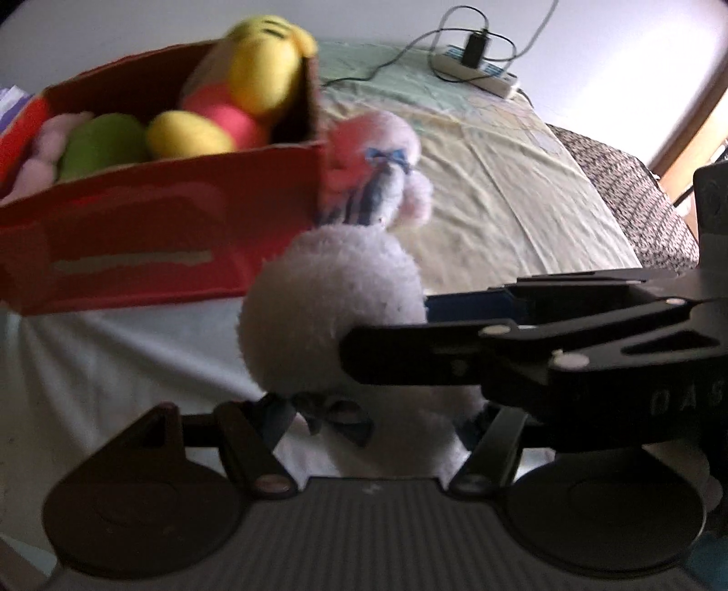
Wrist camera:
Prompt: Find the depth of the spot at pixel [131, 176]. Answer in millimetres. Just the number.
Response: 122

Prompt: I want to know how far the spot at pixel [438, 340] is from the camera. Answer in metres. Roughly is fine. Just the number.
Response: 0.09

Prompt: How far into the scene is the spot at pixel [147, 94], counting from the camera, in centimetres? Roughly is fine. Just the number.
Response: 22

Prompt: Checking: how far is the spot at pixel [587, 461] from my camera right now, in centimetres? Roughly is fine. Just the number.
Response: 6

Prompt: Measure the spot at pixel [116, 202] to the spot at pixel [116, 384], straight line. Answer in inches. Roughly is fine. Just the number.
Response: 5

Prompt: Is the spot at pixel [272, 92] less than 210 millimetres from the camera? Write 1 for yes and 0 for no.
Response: 1

